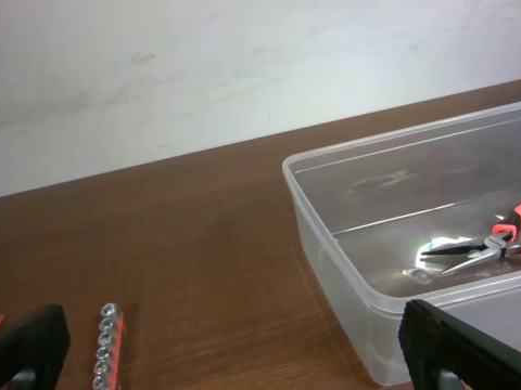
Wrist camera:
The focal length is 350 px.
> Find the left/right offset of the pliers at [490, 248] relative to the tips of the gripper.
Just about 22.4cm to the right.
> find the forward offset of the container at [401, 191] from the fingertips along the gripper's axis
Approx. 25.4cm.
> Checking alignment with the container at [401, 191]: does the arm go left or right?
That's right.
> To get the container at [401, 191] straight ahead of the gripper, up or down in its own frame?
It's down.
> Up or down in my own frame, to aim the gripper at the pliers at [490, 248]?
Move the gripper down.
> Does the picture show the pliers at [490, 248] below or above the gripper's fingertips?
The pliers at [490, 248] appears above the gripper's fingertips in the picture.
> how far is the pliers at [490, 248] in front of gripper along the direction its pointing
18.6cm from the fingertips.
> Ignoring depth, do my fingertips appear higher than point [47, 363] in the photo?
Yes.
